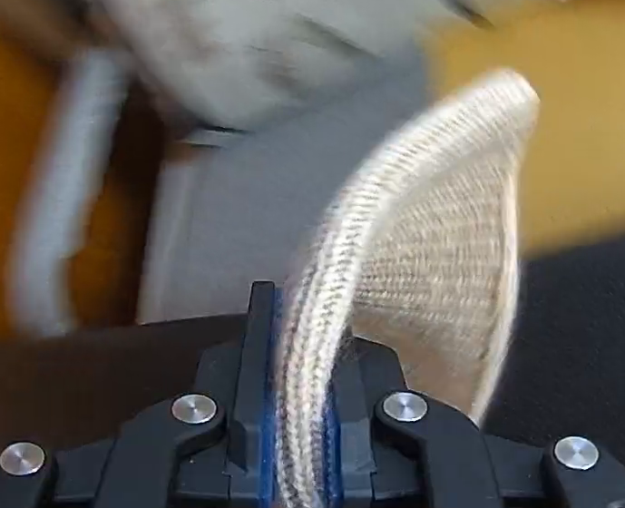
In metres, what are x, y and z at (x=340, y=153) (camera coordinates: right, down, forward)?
(0.028, -0.100, 0.551)

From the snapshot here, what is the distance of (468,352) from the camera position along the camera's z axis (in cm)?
13.0

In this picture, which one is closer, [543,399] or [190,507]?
[190,507]

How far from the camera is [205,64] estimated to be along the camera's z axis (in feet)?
1.879

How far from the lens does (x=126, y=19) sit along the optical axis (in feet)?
1.887

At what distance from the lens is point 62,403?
33.2 cm

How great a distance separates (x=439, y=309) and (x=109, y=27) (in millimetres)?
624

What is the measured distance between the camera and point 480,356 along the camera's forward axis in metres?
0.131

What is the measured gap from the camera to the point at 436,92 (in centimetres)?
49.1

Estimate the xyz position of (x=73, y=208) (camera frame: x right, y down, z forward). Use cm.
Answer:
(-27.0, -4.5, 59.1)

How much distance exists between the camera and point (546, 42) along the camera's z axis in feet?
1.404

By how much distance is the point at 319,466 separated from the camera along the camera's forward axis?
0.085m

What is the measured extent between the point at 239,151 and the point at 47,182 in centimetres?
23.3

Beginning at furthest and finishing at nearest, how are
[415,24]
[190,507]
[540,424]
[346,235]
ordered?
1. [415,24]
2. [540,424]
3. [346,235]
4. [190,507]

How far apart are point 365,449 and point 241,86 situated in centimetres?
54.9

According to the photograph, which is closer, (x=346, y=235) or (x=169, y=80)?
(x=346, y=235)

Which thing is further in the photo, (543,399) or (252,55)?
(252,55)

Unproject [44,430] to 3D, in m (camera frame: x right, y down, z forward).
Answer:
(-0.175, 0.126, 0.332)

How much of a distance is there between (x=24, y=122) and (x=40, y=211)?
709 millimetres

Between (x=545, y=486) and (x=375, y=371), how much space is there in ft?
0.125

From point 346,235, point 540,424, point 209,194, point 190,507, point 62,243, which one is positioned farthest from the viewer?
point 209,194

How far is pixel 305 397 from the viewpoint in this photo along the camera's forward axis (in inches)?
3.49

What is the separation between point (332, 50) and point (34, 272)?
0.382 metres
